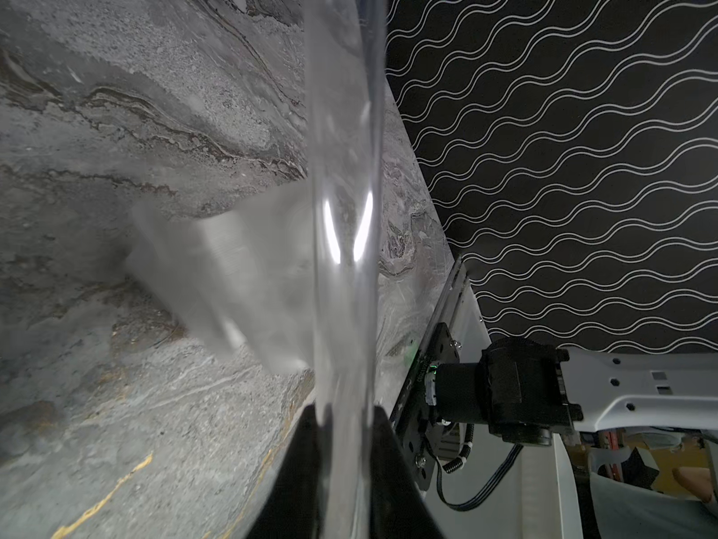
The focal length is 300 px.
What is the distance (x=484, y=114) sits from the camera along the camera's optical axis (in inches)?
19.82

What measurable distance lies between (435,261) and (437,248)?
33 millimetres

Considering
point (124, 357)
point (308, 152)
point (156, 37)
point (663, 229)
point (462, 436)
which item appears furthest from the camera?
point (663, 229)

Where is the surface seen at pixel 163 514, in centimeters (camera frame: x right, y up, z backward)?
(-9.6, -11.2, -14.9)

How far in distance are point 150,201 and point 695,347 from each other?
756 millimetres

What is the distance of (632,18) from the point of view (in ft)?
1.274

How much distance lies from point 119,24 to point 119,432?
21.2 cm

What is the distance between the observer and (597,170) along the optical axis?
470 millimetres

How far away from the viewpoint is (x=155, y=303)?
16.1 centimetres

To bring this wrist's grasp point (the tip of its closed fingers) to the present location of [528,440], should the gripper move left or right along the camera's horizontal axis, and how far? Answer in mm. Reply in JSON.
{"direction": "right", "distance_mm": 168}

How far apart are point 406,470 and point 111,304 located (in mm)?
154

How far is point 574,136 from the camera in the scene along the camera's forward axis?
46.5cm

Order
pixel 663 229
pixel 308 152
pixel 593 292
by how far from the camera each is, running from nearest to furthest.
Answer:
1. pixel 308 152
2. pixel 663 229
3. pixel 593 292

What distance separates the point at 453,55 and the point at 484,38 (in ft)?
0.157

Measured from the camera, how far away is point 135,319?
0.152 m

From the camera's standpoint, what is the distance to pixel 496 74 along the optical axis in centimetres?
47.4

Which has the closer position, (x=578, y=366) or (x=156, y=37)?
(x=156, y=37)

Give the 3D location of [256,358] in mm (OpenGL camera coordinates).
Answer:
(-70, -56, -205)

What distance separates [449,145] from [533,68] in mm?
155

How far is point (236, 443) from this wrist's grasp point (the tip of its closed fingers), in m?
0.124

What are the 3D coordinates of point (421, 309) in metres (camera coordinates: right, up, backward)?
(0.087, -0.052, -0.430)

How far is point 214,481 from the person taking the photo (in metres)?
0.171

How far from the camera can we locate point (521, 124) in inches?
19.21

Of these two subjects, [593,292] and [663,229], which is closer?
[663,229]

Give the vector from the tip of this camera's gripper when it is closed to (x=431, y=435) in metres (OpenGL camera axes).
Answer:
(0.085, -0.129, -0.256)

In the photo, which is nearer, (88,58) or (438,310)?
(88,58)

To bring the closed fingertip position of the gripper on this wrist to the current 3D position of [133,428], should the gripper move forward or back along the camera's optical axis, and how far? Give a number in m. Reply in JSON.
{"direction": "forward", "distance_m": 0.048}
